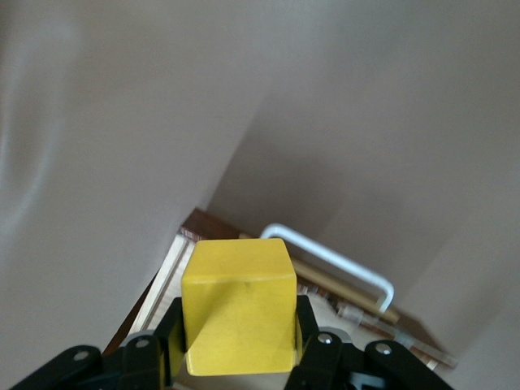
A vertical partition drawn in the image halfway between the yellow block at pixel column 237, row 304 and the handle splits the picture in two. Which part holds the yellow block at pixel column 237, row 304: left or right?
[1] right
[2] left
[2]
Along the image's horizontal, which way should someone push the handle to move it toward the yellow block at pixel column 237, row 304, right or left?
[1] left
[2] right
[1]
